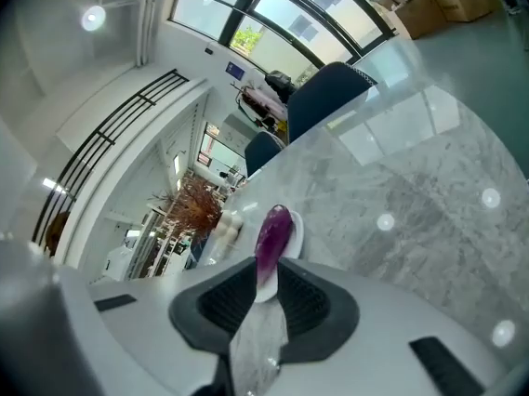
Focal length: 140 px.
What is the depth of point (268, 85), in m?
2.774
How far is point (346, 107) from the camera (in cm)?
30.3
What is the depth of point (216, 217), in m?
0.440
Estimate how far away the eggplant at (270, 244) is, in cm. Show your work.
Actual size ≈ 4.8 cm
Endpoints: (256, 240), (283, 249)
Size in the image = sqrt((283 - 256)^2 + (249 - 240)^2) = 28 px
Distance from the camera = focal length * actual size / size in the image = 140 * 4.8 / 28 = 24.0 cm
